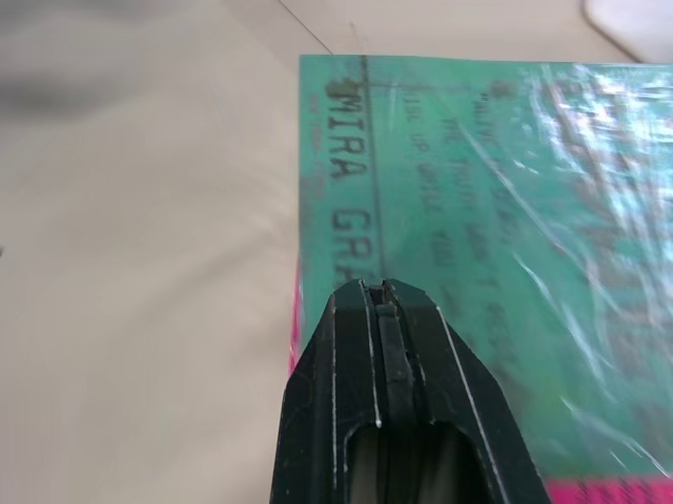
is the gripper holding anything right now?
it doesn't look like it's holding anything; the black jaws look closed with nothing visible between them.
Is point <353, 65> located more distant from the camera compared to point <619, 234>? (Y/N)
Y.
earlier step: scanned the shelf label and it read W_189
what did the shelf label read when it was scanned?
W_189
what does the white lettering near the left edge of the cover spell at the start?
the lettering there is dark, not white, and it starts with "mira".
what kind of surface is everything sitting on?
a plain beige surface
